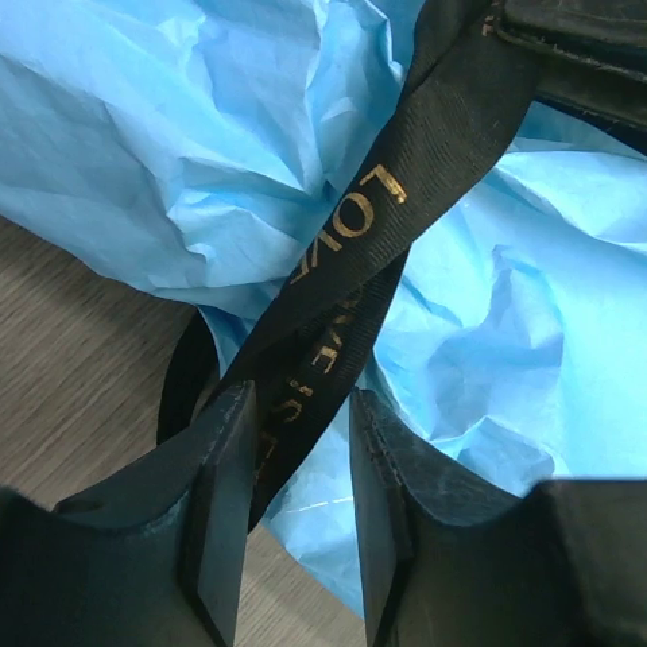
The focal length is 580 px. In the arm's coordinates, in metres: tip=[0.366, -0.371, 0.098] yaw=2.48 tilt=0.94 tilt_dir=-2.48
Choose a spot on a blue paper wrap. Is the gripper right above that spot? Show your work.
Blue paper wrap: pixel (609, 317)
Spot straight below the gripper: (297, 396)
Offset right in the image ≈ 0.082 m
Offset up in the image ≈ 0.020 m
Image right, in the arm's axes = (cos(yaw), sin(yaw)) = (cos(2.48), sin(2.48)) = (-0.789, 0.614)
Image up, in the arm's axes = (-sin(yaw), cos(yaw)) = (-0.614, -0.789)
Move = offset right × image right + offset up × image up = 0.082 × (-0.789, 0.614) + 0.020 × (-0.614, -0.789) = (-0.077, 0.035) m
New position = tip + move = (0.366, -0.371) + (-0.077, 0.035) = (0.289, -0.336) m
Distance to move = √((-0.077)² + 0.035²) = 0.085 m
Lined up (within 0.02 m)? 0.085 ≥ 0.02, so no
